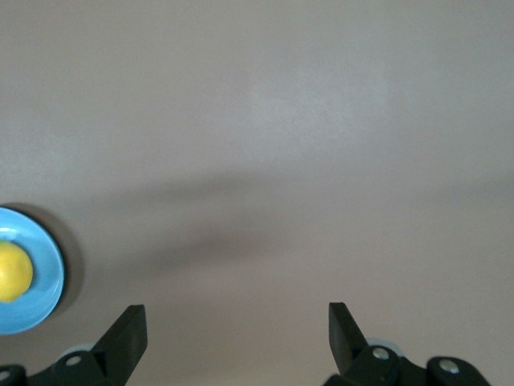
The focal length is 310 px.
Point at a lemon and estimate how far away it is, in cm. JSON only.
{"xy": [14, 274], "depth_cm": 43.5}
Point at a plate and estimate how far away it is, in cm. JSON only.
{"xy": [48, 277], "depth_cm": 47.7}
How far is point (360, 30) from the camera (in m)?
0.428
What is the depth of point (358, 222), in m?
0.471
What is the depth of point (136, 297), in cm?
49.2
